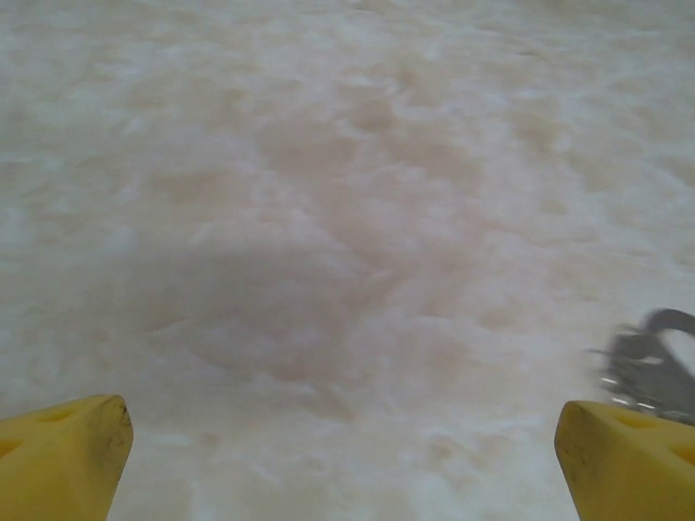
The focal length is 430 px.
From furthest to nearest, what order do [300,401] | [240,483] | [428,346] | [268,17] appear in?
[268,17] → [428,346] → [300,401] → [240,483]

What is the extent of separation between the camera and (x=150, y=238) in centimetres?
26.9

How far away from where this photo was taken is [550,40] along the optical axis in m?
0.402

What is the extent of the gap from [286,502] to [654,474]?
18.4 centimetres

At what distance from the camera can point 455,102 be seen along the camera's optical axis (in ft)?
1.152

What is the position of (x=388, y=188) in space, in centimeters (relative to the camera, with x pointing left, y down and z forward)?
(-3.4, -5.4, 30.5)

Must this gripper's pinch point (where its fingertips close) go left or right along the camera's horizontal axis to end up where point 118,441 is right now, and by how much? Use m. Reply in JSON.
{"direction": "left", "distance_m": 0.049}

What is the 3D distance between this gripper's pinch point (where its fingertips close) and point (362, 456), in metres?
0.147

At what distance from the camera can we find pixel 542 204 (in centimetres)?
31.2

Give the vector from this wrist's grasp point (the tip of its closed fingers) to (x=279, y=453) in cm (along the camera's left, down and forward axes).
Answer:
(3.2, 6.4, 12.7)

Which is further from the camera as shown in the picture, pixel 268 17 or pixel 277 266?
pixel 268 17

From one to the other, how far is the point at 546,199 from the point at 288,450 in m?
0.250

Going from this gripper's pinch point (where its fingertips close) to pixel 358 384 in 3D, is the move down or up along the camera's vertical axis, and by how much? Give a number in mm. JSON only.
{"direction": "down", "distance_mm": 34}

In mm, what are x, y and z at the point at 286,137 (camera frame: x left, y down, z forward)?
(40, -94, 317)

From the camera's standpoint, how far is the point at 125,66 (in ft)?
1.094

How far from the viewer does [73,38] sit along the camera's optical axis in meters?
0.342

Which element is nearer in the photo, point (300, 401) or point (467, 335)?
point (300, 401)

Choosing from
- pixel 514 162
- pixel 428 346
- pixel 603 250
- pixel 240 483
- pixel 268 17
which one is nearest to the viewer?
pixel 240 483

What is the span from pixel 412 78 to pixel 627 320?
0.246m

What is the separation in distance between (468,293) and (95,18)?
1.229ft

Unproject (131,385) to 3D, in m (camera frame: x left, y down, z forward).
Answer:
(0.112, 0.066, 0.229)

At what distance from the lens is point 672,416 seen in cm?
24.9

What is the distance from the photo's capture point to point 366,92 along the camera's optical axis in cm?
34.6

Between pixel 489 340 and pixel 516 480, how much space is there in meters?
0.077

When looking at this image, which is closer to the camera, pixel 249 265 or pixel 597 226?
pixel 249 265

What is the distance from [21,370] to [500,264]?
0.290 meters

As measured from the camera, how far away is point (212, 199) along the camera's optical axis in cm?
28.6
